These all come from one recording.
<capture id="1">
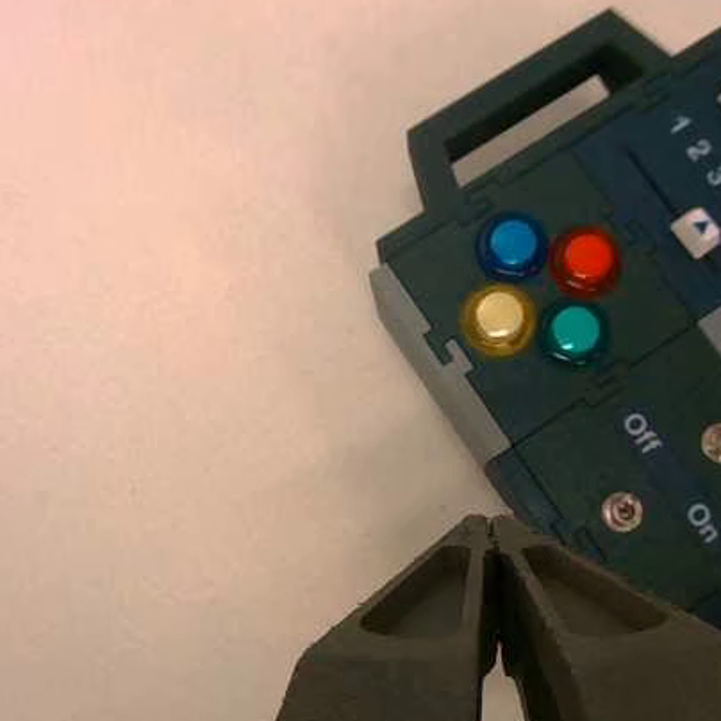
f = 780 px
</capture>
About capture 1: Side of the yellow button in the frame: right.
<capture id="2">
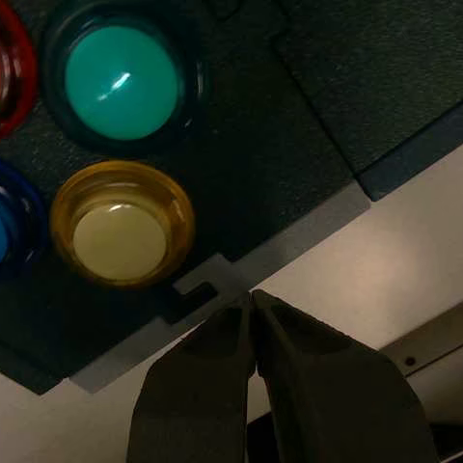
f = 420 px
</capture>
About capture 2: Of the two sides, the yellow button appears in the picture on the left.
